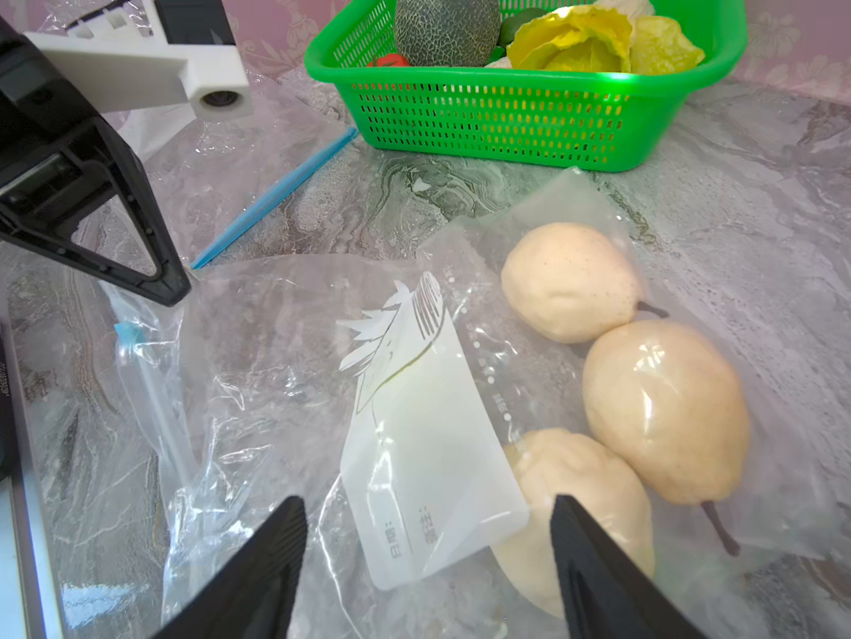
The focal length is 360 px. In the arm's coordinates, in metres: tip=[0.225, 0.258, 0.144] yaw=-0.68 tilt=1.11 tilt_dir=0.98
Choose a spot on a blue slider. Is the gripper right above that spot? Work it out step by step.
Blue slider: pixel (284, 187)
Where the gripper would land: (468, 561)
Error right in the picture ≈ -0.184 m
Error up in the picture ≈ 0.327 m
Picture right, in the arm's axes = (cos(yaw), sin(yaw)) = (cos(-0.68), sin(-0.68)) = (0.778, -0.629)
Picture up, in the arm's axes = (-sin(yaw), cos(yaw)) = (0.629, 0.778)
Move = error right × picture right + error up × picture up = -0.184 × (0.778, -0.629) + 0.327 × (0.629, 0.778) = (0.063, 0.370) m
New position = tip + move = (0.225, 0.258) + (0.063, 0.370) = (0.288, 0.628) m
Length of the move = √(0.063² + 0.370²) = 0.375 m
Lined up (within 0.02 m)? 0.375 ≥ 0.02, so no
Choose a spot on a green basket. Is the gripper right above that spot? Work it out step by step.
Green basket: pixel (553, 118)
Where the gripper would land: (468, 561)
Error right in the picture ≈ 0.096 m
Error up in the picture ≈ 0.287 m
Picture right, in the arm's axes = (cos(yaw), sin(yaw)) = (cos(-0.68), sin(-0.68)) = (0.778, -0.629)
Picture up, in the arm's axes = (-sin(yaw), cos(yaw)) = (0.629, 0.778)
Move = error right × picture right + error up × picture up = 0.096 × (0.778, -0.629) + 0.287 × (0.629, 0.778) = (0.255, 0.163) m
New position = tip + move = (0.225, 0.258) + (0.255, 0.163) = (0.480, 0.421) m
Length of the move = √(0.255² + 0.163²) = 0.303 m
Lined up (within 0.02 m)? 0.303 ≥ 0.02, so no
